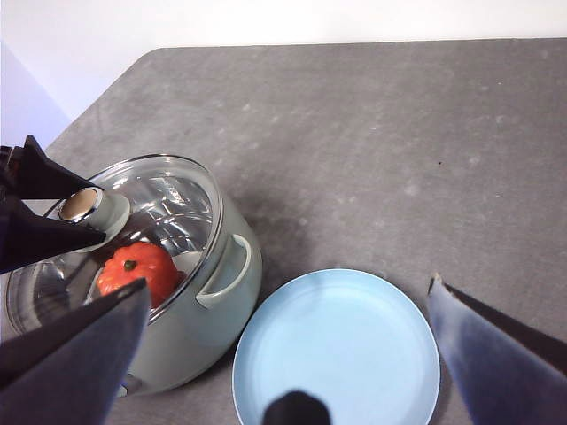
Which would the camera see as farther away: the spot at pixel (x=322, y=208) or the spot at pixel (x=322, y=64)?
Answer:
I'd go with the spot at pixel (x=322, y=64).
which one closer to camera, the pumpkin near (x=137, y=268) or the spot at pixel (x=123, y=40)?
Answer:
Should be the pumpkin near (x=137, y=268).
Calculate the distance from the spot at pixel (x=165, y=123) to the spot at pixel (x=322, y=64). Answer in centimeters.
Answer:
They're about 32.6 centimeters apart.
distance from camera to the spot at pixel (x=273, y=245)? Answer in centimeters.
Answer:
The depth is 52.1 centimeters.
Of the spot at pixel (x=217, y=83) and the spot at pixel (x=224, y=204), which has the smaller depth?
Answer:
The spot at pixel (x=224, y=204) is closer to the camera.
How much distance separates the camera from the spot at pixel (x=165, y=123)? Answer in centimeters.
Answer:
Roughly 78.6 centimeters.
What distance is there between the spot at pixel (x=217, y=83) and the pumpkin near (x=137, y=268)? Answer in centimeters.
Answer:
It comes to 52.2 centimeters.
